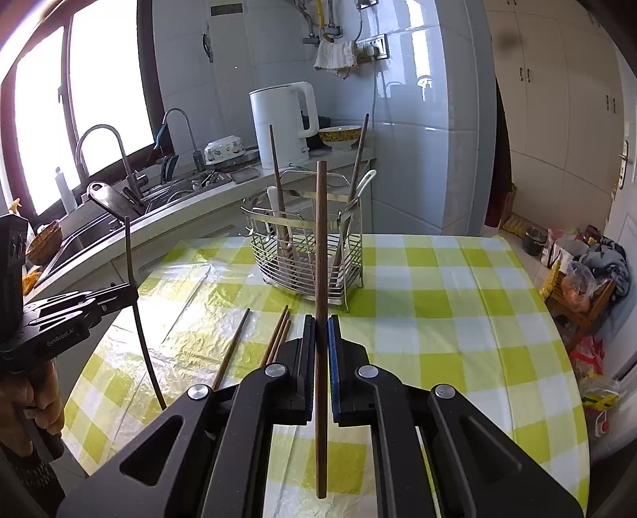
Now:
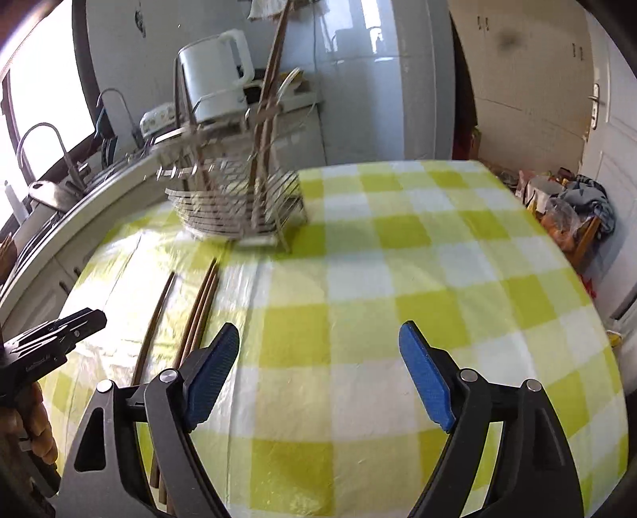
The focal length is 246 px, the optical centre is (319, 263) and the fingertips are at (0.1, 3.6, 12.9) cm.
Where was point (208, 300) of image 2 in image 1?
[283, 338]
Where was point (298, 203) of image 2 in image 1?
[359, 272]
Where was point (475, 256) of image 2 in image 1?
[483, 328]
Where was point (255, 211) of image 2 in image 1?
[329, 278]
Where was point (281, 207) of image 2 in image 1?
[348, 276]
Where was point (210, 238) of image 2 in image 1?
[282, 287]
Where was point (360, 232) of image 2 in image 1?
[402, 299]
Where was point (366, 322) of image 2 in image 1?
[398, 370]
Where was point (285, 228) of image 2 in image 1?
[348, 292]
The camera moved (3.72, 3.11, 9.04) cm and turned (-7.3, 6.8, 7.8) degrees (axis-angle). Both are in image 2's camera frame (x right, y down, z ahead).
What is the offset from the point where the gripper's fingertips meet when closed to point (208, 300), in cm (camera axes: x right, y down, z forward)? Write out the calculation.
In image 1: (283, 338)
Lens distortion: too large to triangulate
Depth by eye ≈ 22.9 cm
Right of the camera ≈ -11.2 cm
Down from the camera ≈ 3.8 cm
From the fingertips = (right, down, depth) - fingertips = (-11.2, 3.8, 22.9) - (0.1, 3.6, 12.9) = (-11.3, 0.2, 10.0) cm
Between the fingers? no
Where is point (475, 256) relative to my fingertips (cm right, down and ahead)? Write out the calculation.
In image 1: (483, 328)
Lens distortion: too large to triangulate
Depth by eye ≈ 22.2 cm
Right of the camera ≈ 16.3 cm
Down from the camera ≈ -0.7 cm
From the fingertips = (right, down, depth) - fingertips = (16.3, -0.7, 22.2) - (0.1, 3.6, 12.9) = (16.2, -4.3, 9.3) cm
Between the fingers? no
